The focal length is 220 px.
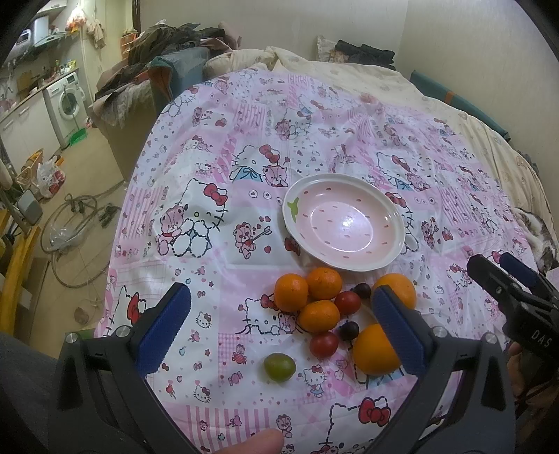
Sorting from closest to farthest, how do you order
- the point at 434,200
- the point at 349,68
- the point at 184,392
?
the point at 184,392
the point at 434,200
the point at 349,68

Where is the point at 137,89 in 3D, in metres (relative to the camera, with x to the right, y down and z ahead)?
(-0.493, -0.464, 0.509)

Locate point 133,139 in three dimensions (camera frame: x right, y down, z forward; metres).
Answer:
(-0.571, -0.327, 0.645)

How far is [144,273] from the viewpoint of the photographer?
233 mm

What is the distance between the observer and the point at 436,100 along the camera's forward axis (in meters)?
0.838

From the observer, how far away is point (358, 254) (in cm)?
30.0

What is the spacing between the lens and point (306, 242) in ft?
0.944

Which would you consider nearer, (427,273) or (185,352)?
(185,352)

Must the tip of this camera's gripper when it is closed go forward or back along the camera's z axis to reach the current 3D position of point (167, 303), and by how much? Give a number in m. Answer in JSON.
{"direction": "back", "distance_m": 0.047}

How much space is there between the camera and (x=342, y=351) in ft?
0.681

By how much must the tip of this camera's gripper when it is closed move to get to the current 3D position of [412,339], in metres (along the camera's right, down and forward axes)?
(0.050, 0.009, -0.069)

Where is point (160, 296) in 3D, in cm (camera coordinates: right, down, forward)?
(-13.9, 8.3, 21.1)

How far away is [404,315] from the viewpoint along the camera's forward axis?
0.244ft

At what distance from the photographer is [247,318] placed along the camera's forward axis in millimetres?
219

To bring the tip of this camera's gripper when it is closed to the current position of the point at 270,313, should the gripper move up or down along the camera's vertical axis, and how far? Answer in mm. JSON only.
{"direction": "down", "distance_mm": 66}

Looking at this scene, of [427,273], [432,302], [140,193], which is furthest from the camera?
[140,193]

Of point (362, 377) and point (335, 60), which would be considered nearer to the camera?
point (362, 377)

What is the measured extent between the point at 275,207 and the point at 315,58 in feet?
5.227

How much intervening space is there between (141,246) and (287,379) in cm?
26.4

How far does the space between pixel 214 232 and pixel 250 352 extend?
163 millimetres

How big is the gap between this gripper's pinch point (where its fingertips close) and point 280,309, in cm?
12.4

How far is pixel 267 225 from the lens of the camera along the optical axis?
0.294 meters

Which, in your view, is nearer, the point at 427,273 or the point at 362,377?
the point at 362,377

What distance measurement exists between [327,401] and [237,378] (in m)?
0.097

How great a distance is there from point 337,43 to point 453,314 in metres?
1.746

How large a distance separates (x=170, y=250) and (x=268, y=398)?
210 millimetres

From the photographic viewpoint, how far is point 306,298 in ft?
0.754
